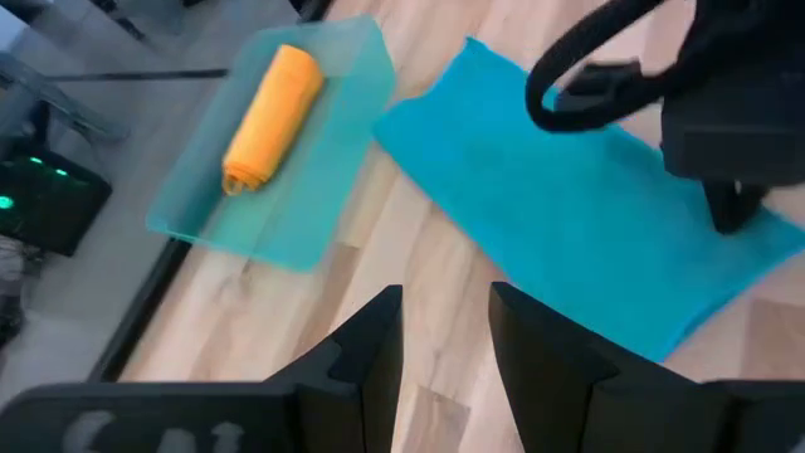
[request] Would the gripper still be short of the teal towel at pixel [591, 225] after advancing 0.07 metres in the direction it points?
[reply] yes
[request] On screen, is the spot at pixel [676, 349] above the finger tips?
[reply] no
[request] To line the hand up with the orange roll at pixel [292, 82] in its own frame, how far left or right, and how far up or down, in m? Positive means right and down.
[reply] -0.139, -0.056
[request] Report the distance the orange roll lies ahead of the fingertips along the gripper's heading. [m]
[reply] 0.385
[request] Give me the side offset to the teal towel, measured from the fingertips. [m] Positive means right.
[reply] 0.118
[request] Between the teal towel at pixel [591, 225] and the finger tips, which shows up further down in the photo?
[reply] the finger tips
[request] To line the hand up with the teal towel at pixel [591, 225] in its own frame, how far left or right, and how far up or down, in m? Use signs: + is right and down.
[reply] 0.118, 0.038
